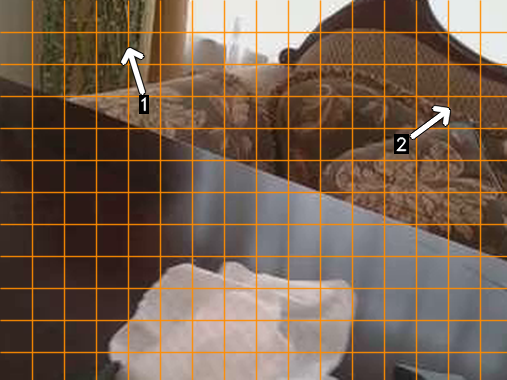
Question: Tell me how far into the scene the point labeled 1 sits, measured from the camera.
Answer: about 2.01 m

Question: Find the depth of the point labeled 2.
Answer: about 1.37 m

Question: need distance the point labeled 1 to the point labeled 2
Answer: about 1.04 m

